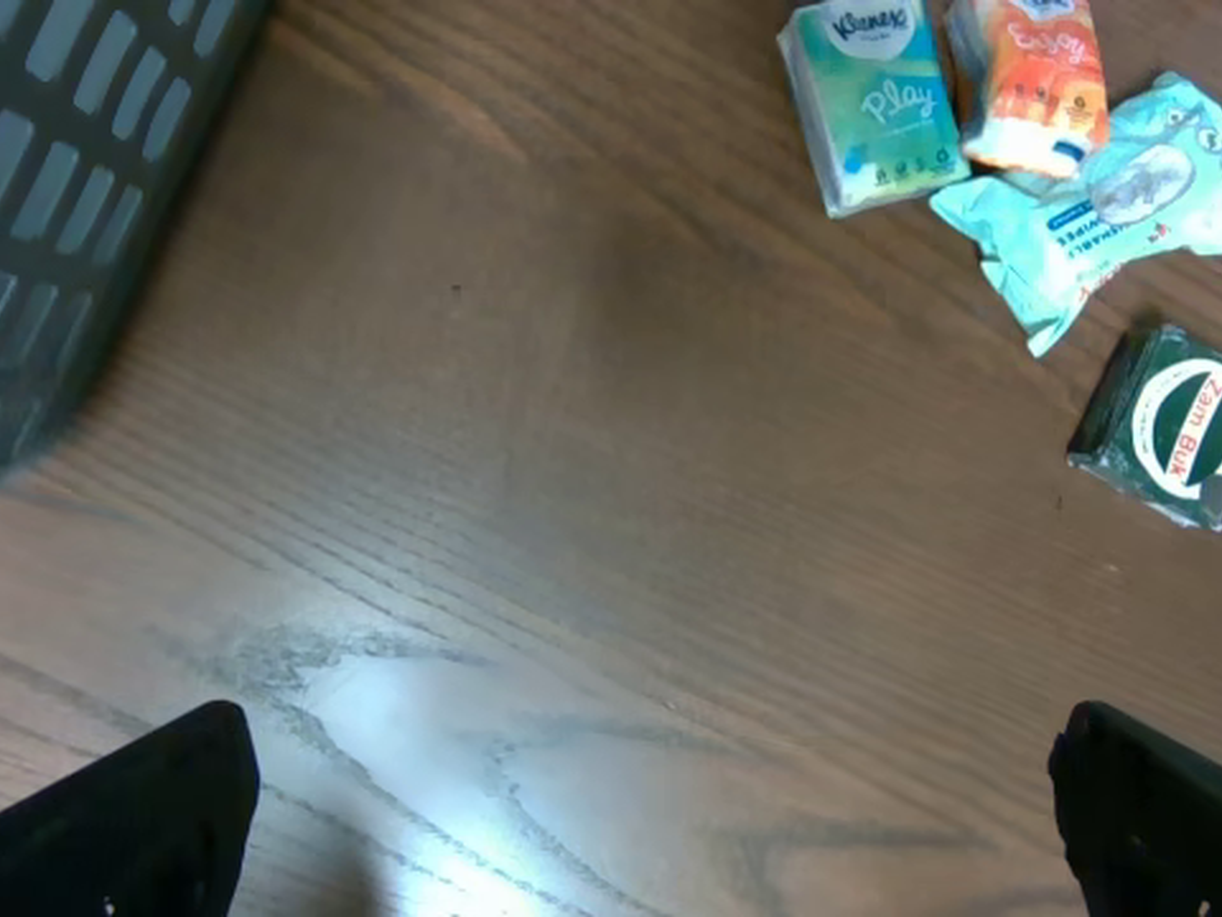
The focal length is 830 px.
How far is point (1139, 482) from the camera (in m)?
0.322
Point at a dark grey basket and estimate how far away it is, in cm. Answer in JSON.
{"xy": [21, 110], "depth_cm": 18.3}
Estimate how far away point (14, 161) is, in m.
0.188
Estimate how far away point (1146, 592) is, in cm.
35.1
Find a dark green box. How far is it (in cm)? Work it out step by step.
Position in the image: (1182, 416)
Opposite edges: (1141, 498), (1213, 352)
Span in the image = √((1213 − 1141)² + (498 − 352)²) = 163 px
Actual span ≈ 6.6 cm
Depth = focal length × actual span ÷ span in the image = 830 × 6.6 ÷ 163 = 33.6 cm
